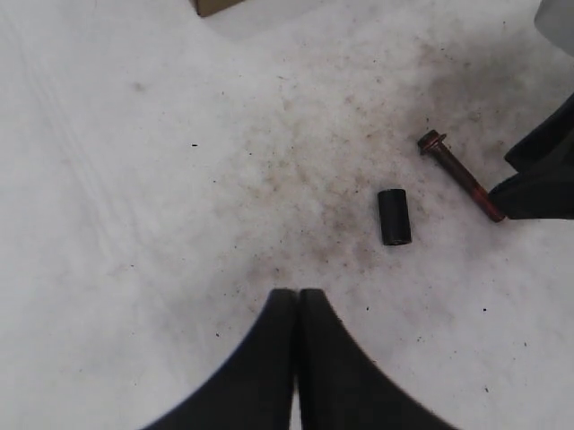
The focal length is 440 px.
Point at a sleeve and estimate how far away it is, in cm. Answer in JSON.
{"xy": [394, 216], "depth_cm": 27.6}
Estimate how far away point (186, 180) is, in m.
0.282
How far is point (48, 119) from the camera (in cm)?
28.2
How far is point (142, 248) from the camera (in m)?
0.268
